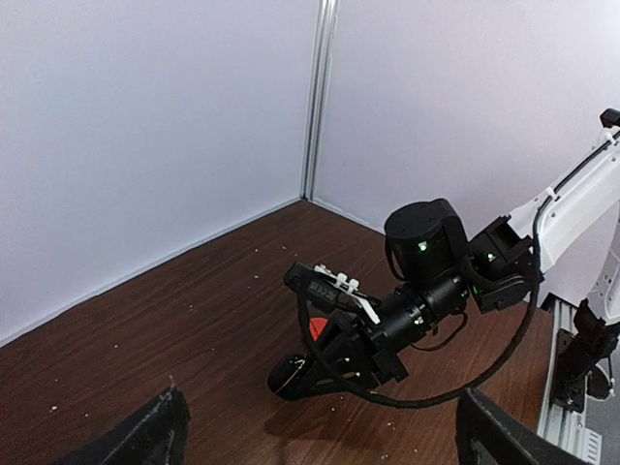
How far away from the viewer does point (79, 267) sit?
18.51 inches

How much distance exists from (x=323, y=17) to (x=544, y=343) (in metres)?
0.891

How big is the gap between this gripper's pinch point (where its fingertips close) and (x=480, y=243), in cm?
29.0

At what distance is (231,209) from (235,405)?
18.77 inches

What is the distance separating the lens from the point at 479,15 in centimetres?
50.3

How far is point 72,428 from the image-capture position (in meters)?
0.285

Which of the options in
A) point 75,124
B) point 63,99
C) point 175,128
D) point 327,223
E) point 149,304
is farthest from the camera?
point 327,223

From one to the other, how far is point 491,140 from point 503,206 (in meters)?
0.145

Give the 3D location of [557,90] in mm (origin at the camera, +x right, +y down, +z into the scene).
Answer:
(466, -296, 471)

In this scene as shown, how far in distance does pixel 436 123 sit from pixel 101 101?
2.159ft

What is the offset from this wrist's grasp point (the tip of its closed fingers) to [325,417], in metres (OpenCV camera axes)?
(0.008, 0.167, 0.278)

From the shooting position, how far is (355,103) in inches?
30.12

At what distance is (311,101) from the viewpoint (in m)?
0.812

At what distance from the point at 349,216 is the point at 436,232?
0.611 metres

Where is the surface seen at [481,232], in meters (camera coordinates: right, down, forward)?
(0.182, -0.011, 0.333)

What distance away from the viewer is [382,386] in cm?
41.9

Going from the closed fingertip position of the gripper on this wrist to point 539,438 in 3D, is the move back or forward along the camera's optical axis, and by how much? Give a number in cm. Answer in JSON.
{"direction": "back", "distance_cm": 3.6}

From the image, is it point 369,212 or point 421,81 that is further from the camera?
point 369,212

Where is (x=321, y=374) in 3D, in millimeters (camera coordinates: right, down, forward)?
(3, 131, 307)

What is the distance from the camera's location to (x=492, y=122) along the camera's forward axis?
0.582 metres

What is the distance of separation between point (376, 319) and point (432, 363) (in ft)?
0.747

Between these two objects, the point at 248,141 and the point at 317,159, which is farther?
the point at 317,159

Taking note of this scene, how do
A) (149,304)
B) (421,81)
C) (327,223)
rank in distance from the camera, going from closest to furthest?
(149,304)
(421,81)
(327,223)

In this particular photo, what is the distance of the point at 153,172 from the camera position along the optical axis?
1.764ft

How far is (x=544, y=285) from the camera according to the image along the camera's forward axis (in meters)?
0.624

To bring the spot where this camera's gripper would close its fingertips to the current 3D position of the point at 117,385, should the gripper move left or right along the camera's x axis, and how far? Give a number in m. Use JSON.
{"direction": "left", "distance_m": 0.274}

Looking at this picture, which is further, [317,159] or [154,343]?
[317,159]
